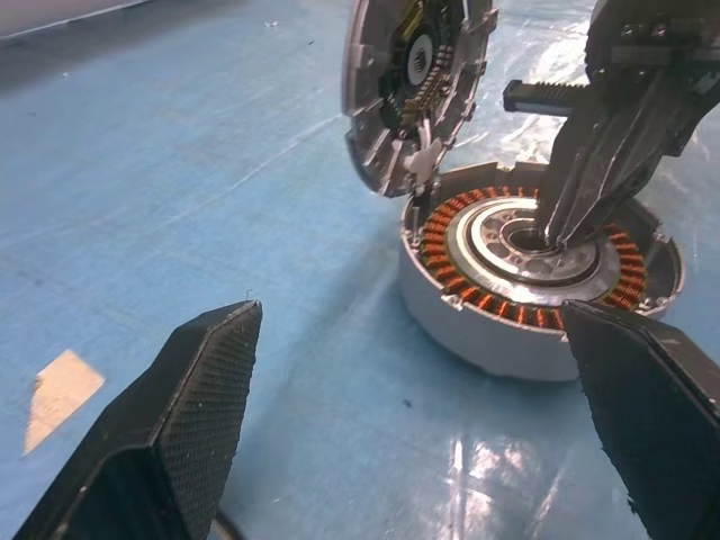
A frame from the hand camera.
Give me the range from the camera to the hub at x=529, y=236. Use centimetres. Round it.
Approx. 15 cm

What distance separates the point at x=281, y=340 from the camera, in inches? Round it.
Approx. 7 in

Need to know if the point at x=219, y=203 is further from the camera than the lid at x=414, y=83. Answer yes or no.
Yes

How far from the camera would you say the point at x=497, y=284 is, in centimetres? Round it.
Approx. 14 cm

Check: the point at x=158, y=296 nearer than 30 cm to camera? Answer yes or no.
Yes

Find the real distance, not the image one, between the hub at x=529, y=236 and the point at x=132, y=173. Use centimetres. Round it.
Approx. 23 cm

